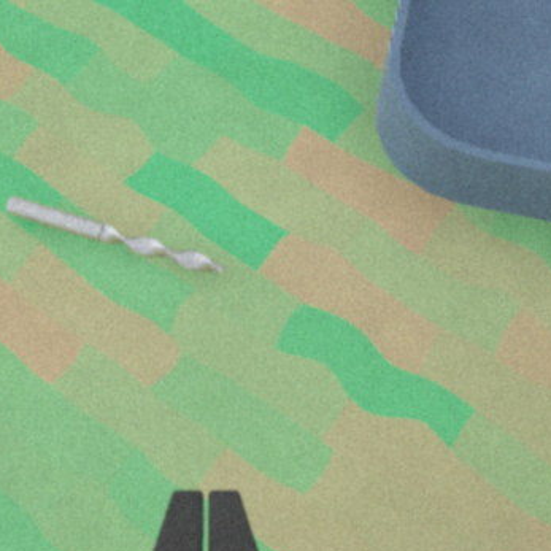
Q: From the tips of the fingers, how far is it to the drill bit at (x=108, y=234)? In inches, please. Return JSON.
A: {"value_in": 4.9}
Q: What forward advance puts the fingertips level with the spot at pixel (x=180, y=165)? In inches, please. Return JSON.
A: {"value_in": 5.0}
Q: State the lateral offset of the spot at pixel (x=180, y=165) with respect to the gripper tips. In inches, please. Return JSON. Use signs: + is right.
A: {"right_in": -0.3}
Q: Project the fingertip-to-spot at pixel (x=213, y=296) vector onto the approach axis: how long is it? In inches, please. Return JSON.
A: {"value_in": 4.1}
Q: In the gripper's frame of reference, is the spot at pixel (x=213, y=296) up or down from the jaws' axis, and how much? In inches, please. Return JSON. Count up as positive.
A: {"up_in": 1.1}
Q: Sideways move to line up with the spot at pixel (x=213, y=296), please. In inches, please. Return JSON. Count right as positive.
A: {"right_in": 0.1}
